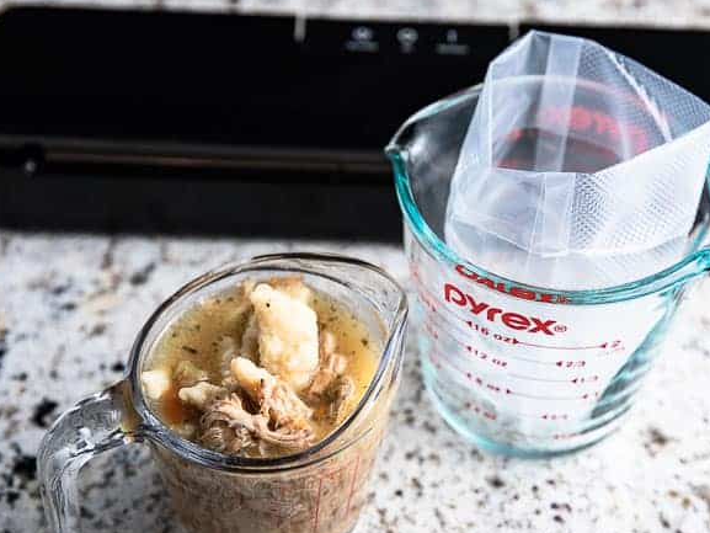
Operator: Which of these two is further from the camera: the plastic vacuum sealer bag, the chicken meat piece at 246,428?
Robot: plastic vacuum sealer bag
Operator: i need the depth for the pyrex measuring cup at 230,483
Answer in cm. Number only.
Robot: 57.3
